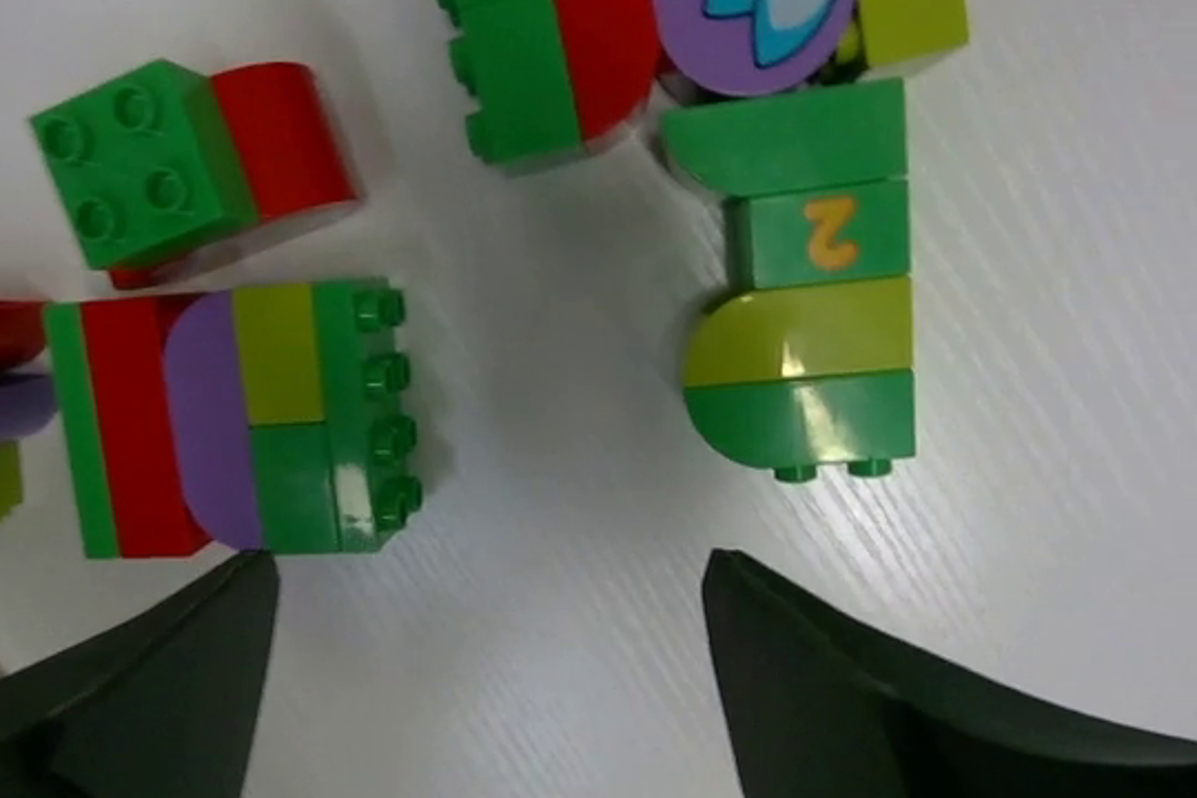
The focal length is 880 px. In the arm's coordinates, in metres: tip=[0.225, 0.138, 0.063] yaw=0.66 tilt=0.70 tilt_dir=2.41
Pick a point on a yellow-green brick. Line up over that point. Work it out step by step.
Yellow-green brick: pixel (914, 18)
Going straight down, the gripper lands at: (536, 478)
Offset right in the picture ≈ 0.078 m
Offset up in the picture ≈ 0.099 m
Picture right, in the arm's axes = (cos(yaw), sin(yaw)) = (cos(0.66), sin(0.66)) = (0.790, 0.613)
Picture up, in the arm's axes = (-sin(yaw), cos(yaw)) = (-0.613, 0.790)
Move = offset right × picture right + offset up × picture up = 0.078 × (0.790, 0.613) + 0.099 × (-0.613, 0.790) = (0.001, 0.126) m
Target = tip + move = (0.225, 0.138) + (0.001, 0.126) = (0.226, 0.264) m
Distance to move = √(0.001² + 0.126²) = 0.126 m
Lined up before moving (within 0.02 m)? 0.126 ≥ 0.02, so no
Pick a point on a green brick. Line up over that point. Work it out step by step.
Green brick: pixel (140, 156)
Going straight down, the gripper lands at: (536, 478)
Offset right in the picture ≈ -0.069 m
Offset up in the picture ≈ 0.073 m
Picture right, in the arm's axes = (cos(yaw), sin(yaw)) = (cos(0.66), sin(0.66)) = (0.790, 0.613)
Picture up, in the arm's axes = (-sin(yaw), cos(yaw)) = (-0.613, 0.790)
Move = offset right × picture right + offset up × picture up = -0.069 × (0.790, 0.613) + 0.073 × (-0.613, 0.790) = (-0.099, 0.015) m
Target = tip + move = (0.225, 0.138) + (-0.099, 0.015) = (0.126, 0.153) m
Distance to move = √((-0.099)² + 0.015²) = 0.100 m
Lined up before moving (within 0.02 m)? 0.100 ≥ 0.02, so no
